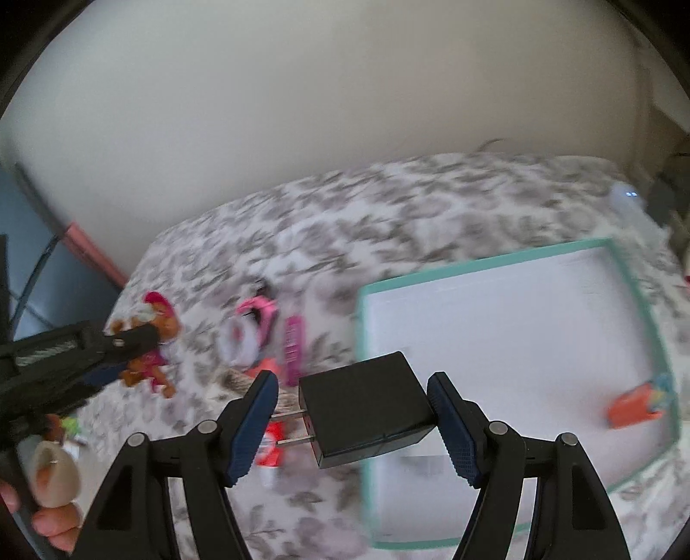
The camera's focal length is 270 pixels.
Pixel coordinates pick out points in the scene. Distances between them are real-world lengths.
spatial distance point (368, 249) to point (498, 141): 32.9cm
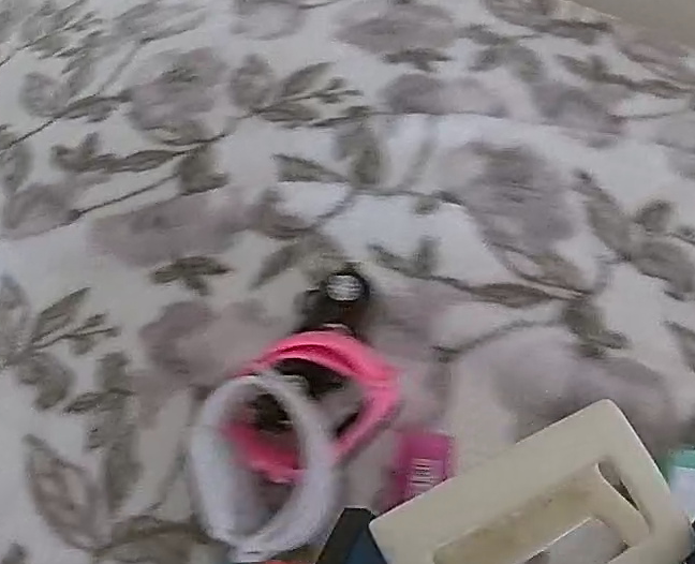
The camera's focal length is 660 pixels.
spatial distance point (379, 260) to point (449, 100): 11.6cm
